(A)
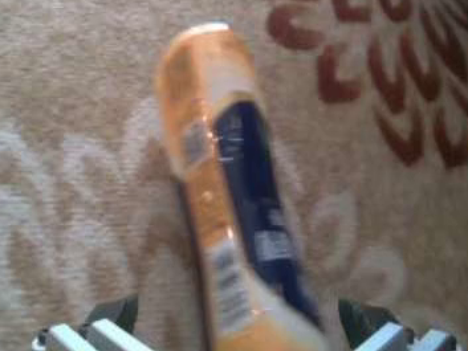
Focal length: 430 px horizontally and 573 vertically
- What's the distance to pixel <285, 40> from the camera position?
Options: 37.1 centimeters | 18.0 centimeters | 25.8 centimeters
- 37.1 centimeters
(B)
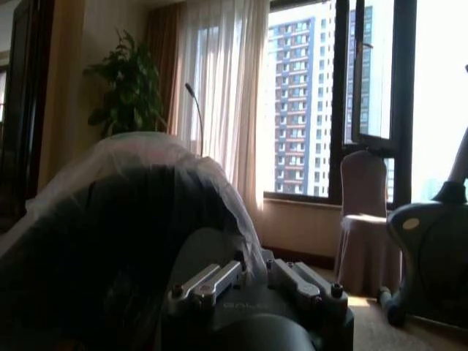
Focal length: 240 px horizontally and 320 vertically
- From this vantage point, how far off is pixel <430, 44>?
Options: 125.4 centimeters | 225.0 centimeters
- 225.0 centimeters
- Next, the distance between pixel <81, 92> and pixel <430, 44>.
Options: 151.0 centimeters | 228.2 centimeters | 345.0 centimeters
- 345.0 centimeters
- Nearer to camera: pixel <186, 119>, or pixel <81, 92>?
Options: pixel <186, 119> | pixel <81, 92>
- pixel <81, 92>
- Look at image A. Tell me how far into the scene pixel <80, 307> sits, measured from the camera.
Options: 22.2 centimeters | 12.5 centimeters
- 22.2 centimeters
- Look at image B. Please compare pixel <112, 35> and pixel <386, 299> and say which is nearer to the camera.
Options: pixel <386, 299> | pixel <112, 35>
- pixel <386, 299>
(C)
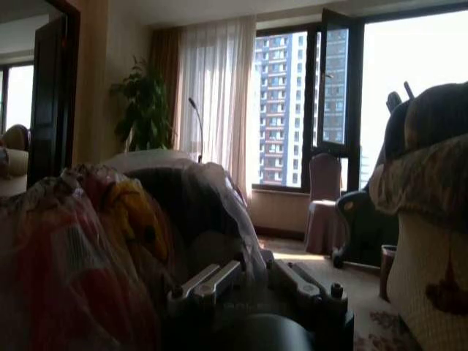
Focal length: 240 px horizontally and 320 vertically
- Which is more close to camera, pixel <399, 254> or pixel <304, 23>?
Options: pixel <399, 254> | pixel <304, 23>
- pixel <399, 254>
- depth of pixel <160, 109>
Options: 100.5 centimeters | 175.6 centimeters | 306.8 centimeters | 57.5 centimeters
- 306.8 centimeters
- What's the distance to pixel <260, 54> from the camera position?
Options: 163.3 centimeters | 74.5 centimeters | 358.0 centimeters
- 358.0 centimeters
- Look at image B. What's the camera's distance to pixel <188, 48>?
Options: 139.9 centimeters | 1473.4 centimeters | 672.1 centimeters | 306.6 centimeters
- 306.6 centimeters
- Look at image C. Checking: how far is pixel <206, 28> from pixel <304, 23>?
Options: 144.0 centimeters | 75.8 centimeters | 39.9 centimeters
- 144.0 centimeters
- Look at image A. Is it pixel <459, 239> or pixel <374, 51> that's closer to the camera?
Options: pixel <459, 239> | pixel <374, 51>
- pixel <459, 239>
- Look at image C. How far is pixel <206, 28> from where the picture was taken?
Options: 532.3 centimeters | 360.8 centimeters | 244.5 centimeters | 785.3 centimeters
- 360.8 centimeters
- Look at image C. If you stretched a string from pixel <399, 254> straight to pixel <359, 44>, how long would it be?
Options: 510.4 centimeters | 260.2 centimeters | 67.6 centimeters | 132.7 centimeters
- 260.2 centimeters
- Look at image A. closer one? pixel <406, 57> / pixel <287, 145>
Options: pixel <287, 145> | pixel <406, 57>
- pixel <287, 145>
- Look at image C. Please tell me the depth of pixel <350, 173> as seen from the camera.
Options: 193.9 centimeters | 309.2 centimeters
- 309.2 centimeters
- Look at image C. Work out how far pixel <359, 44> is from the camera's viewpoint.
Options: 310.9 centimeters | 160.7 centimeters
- 310.9 centimeters
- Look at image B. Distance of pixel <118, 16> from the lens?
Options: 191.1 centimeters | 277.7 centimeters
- 277.7 centimeters
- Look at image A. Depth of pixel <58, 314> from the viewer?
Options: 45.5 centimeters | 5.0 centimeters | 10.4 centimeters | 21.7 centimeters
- 21.7 centimeters
